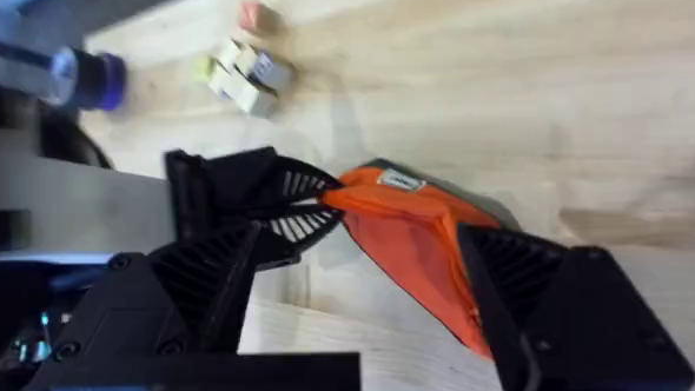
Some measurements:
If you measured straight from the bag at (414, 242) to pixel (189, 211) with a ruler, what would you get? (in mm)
Approximately 162 mm
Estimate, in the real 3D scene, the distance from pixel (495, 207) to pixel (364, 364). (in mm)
Approximately 196 mm
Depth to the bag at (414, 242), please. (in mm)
Approximately 319 mm
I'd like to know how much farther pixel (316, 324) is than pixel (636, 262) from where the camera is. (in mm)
Approximately 159 mm
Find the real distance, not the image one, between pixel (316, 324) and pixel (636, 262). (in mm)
Approximately 296 mm
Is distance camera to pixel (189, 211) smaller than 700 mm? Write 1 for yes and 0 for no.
1
